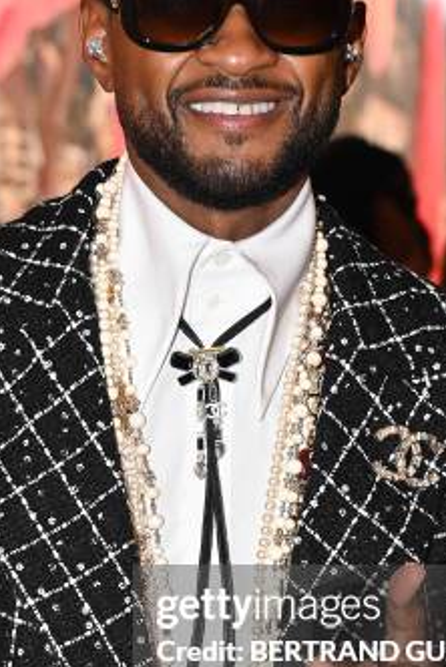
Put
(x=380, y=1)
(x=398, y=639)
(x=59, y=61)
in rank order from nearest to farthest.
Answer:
1. (x=398, y=639)
2. (x=59, y=61)
3. (x=380, y=1)

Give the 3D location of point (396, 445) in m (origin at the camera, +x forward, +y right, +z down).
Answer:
(2.40, 0.19, 0.12)

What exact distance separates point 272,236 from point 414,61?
5.40 meters

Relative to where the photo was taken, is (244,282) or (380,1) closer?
(244,282)

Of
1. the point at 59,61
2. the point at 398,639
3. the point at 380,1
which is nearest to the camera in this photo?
the point at 398,639

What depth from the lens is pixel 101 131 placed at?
6.25 metres

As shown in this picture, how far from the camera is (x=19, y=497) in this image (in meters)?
2.27

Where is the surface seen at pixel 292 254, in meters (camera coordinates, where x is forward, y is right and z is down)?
(2.45, 0.08, -0.09)

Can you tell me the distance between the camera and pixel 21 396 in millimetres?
2322

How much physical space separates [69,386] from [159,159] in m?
0.26

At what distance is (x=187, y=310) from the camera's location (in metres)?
2.42

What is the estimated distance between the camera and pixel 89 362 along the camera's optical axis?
2.34 meters

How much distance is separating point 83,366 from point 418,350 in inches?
15.1

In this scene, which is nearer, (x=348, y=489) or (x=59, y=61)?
(x=348, y=489)

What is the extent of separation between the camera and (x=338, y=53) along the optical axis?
7.89 feet

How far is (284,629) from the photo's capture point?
7.54 ft

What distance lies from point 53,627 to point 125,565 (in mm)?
104

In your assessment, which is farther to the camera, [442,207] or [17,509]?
[442,207]

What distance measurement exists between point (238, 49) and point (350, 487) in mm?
480

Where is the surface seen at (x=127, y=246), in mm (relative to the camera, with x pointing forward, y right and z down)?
(2434, -106, -97)

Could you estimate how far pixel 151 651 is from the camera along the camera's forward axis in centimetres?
226

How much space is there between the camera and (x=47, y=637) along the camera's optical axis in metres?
2.20

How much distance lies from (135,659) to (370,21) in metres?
5.31
